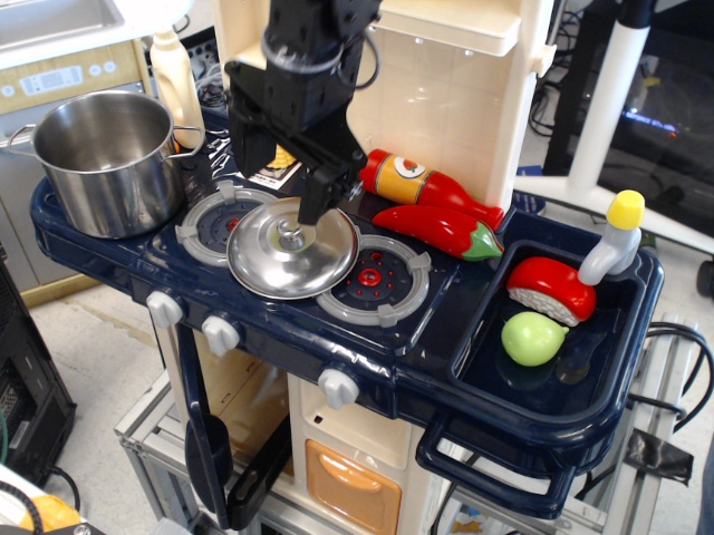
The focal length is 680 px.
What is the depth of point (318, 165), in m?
0.38
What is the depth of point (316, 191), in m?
0.38
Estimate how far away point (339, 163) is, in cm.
37.0
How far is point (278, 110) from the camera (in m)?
0.36
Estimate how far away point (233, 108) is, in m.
0.39
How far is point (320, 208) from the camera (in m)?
0.39
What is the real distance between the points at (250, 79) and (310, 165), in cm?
5.8
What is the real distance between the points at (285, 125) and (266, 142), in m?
0.06
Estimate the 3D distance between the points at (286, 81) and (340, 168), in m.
0.06
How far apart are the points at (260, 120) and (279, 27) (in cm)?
7.8
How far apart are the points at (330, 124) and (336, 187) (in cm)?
3.5
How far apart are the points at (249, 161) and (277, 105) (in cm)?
6.7
